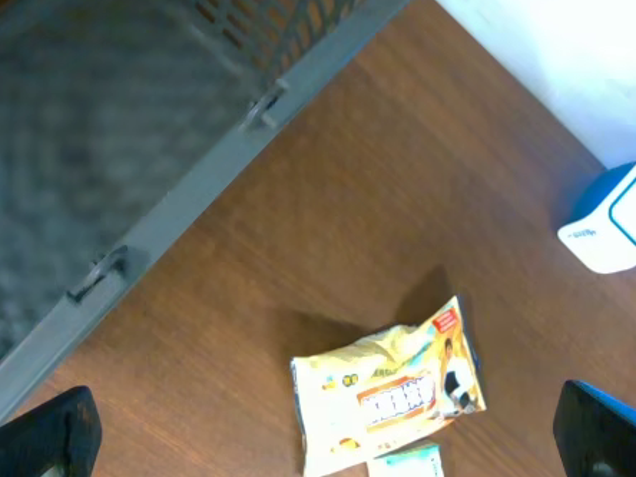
The distance from the camera to pixel 133,348 is 43.9 cm.
The distance from the camera to pixel 205,247 is 47.2 cm.
The distance from the camera to pixel 153,376 is 44.0 cm.
